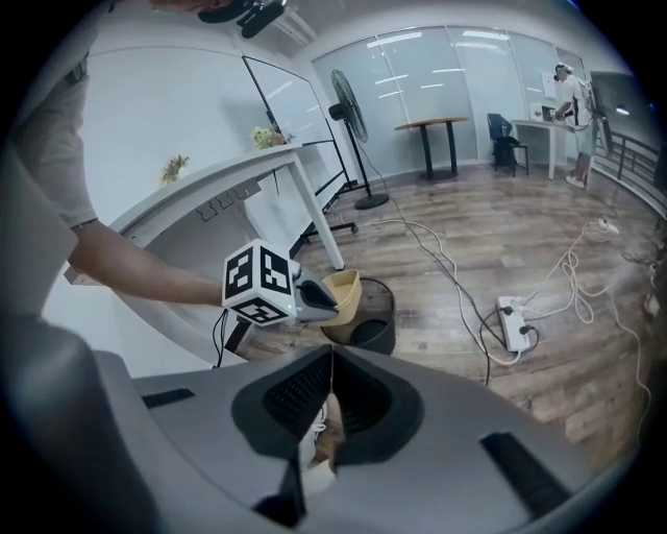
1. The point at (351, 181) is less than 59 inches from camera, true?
Nope.
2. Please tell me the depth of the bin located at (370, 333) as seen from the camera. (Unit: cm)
62.6 centimetres.
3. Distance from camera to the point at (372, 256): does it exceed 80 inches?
Nope.
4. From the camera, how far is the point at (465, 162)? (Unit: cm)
189.3 centimetres.
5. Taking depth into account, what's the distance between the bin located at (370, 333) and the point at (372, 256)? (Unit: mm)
539 millimetres.
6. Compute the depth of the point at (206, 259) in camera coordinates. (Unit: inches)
29.1 inches.
